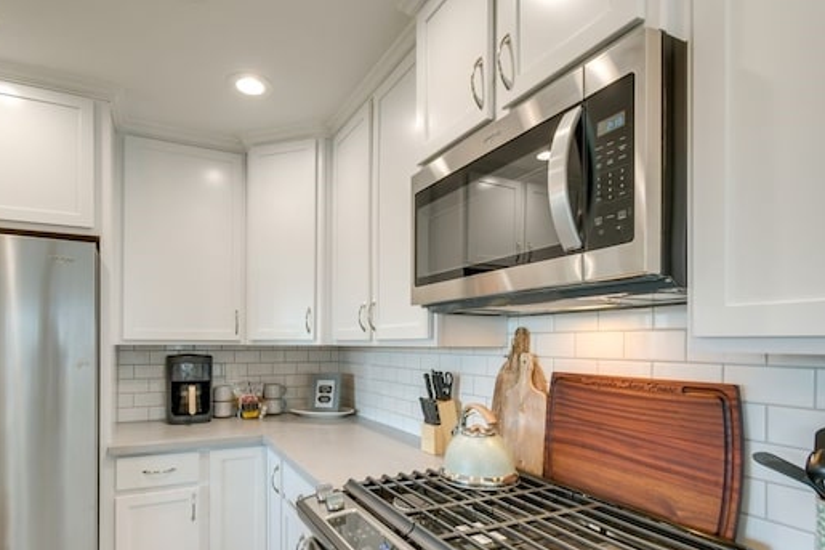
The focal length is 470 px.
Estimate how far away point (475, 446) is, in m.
1.329
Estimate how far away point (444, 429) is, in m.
1.832
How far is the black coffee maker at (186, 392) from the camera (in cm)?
255.5
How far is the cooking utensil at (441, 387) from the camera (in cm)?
189.0
